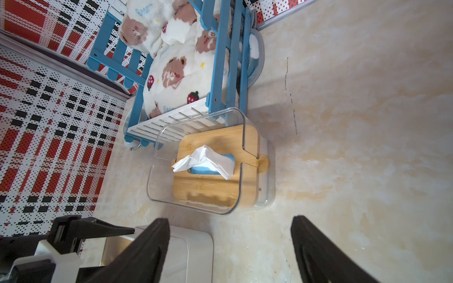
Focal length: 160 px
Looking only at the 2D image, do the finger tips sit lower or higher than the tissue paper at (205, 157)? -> lower
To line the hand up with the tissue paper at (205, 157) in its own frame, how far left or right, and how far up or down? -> 32 mm to the left, 30 mm down
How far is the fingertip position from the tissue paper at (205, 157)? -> 129 mm
